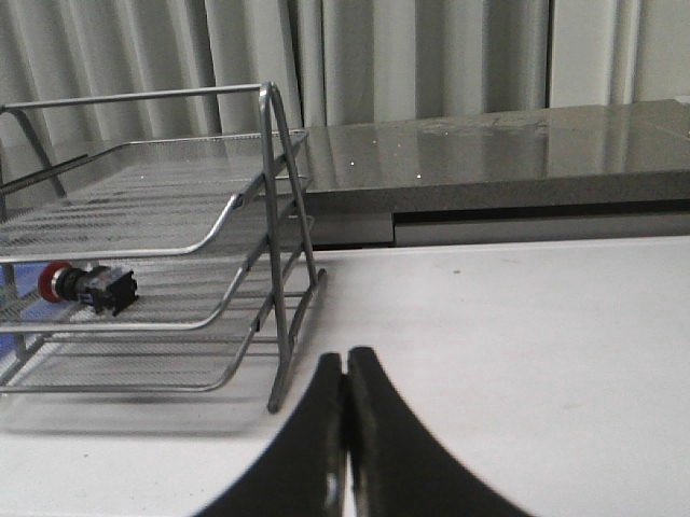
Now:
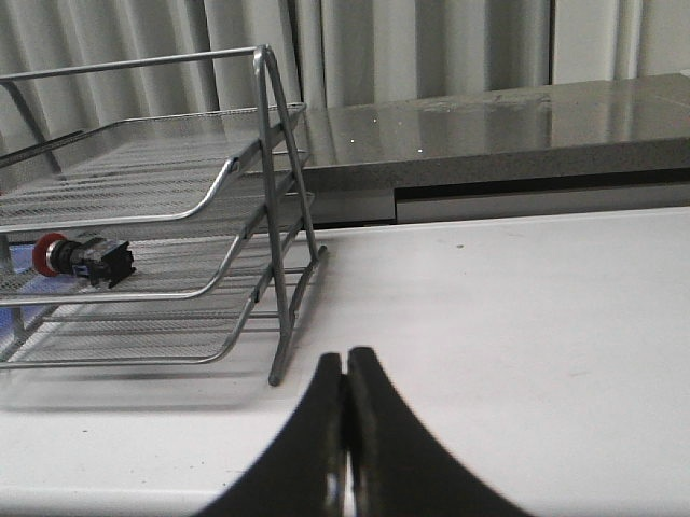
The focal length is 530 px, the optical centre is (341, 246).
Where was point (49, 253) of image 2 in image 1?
[54, 280]
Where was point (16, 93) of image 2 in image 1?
[22, 116]
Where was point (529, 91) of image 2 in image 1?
[526, 114]
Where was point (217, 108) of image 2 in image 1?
[219, 127]
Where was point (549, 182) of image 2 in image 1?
[544, 209]
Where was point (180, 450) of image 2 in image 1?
[180, 479]
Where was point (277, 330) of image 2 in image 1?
[276, 355]
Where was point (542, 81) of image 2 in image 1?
[539, 103]
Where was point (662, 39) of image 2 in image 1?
[658, 65]
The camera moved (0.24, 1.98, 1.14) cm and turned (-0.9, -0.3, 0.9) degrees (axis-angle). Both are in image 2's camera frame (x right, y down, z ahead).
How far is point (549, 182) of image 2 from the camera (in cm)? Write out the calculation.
Same point in image 1: (544, 209)
Lens distortion: small
Without the rotation = (544, 209) rotated by (0.9, 0.3, -0.9) degrees = (547, 197)
Shift in y = 197 − 182 = 15 px
Pixels from centre = 197 − 246 = -49 px
Depth = (focal length × move down − pixels from centre × move ahead) ÷ shift = (530 × 1.98 − (-49) × 1.14) ÷ 15 = (1049.4 − (-55.86)) ÷ 15 = 1105.26 ÷ 15 = 73.7 cm
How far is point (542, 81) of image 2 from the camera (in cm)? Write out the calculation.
Same point in image 1: (539, 103)
Lens distortion: small
Without the rotation = (539, 103) rotated by (0.9, 0.3, -0.9) degrees = (541, 91)
Shift in y = 91 − 81 = 10 px
Pixels from centre = 91 − 246 = -155 px
Depth = (focal length × move down − pixels from centre × move ahead) ÷ shift = (530 × 1.98 − (-155) × 1.14) ÷ 10 = (1049.4 − (-176.7)) ÷ 10 = 1226.1 ÷ 10 = 122.6 cm
